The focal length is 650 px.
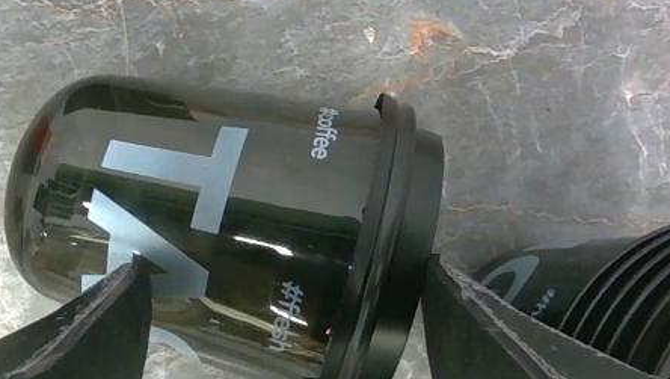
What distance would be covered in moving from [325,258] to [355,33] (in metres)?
0.116

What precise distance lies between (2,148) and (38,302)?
5.2 centimetres

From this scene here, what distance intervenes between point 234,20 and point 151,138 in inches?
3.36

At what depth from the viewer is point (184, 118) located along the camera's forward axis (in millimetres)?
155

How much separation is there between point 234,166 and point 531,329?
7.4cm

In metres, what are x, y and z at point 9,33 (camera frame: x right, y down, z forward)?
(-0.107, -0.051, 0.208)

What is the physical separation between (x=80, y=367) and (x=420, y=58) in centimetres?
17.2

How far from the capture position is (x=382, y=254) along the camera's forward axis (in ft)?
0.455

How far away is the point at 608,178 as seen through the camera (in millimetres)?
250

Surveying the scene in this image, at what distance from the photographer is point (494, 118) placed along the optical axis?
0.241m

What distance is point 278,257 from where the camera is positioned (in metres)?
0.140

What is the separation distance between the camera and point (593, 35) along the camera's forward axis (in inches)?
9.82

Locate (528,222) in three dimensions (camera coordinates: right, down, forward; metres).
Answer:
(0.070, 0.012, 0.243)

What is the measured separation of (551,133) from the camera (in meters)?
0.245

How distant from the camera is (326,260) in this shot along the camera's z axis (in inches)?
5.47

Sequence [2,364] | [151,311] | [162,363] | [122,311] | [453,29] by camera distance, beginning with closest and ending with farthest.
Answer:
1. [2,364]
2. [122,311]
3. [151,311]
4. [162,363]
5. [453,29]

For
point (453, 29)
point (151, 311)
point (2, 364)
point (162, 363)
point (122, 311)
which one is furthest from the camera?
point (453, 29)

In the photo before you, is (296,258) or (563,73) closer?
(296,258)

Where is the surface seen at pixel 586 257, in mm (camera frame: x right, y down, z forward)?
(61, 17, 163)

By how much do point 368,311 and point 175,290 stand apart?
1.73 inches

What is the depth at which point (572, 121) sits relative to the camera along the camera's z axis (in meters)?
0.247

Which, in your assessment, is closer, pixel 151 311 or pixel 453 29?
pixel 151 311

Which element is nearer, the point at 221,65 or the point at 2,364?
the point at 2,364
